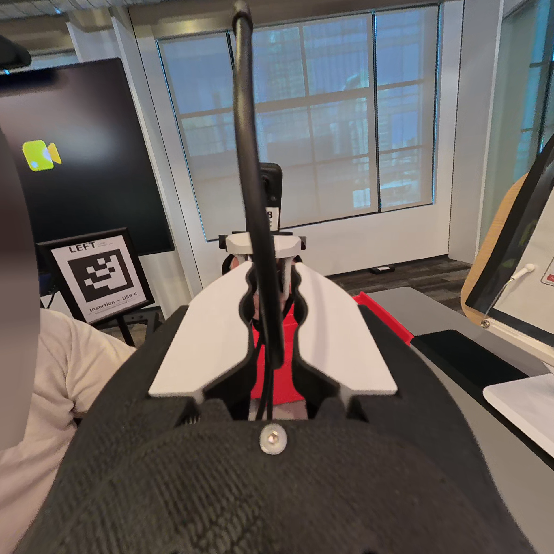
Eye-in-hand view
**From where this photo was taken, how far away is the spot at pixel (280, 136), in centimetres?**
It's 269 centimetres away.

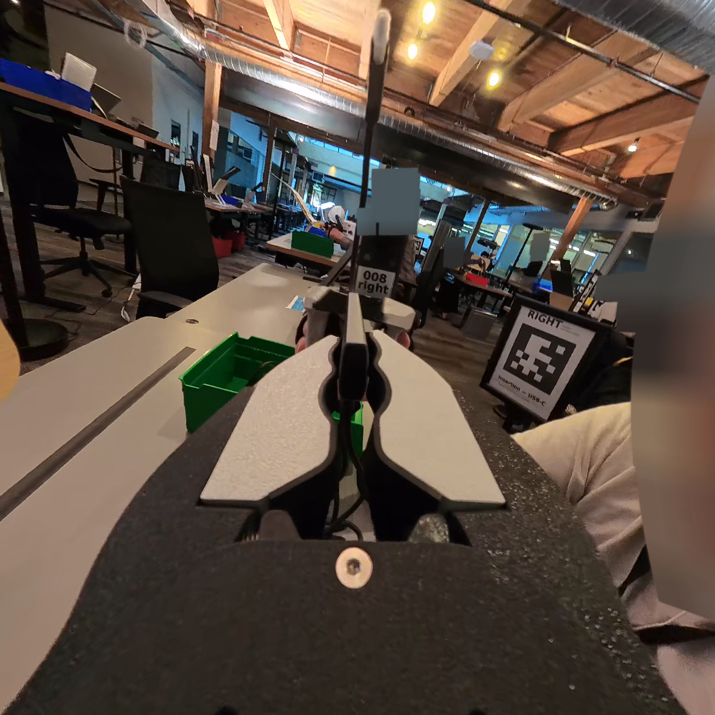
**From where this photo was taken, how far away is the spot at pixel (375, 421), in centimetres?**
It's 8 centimetres away.

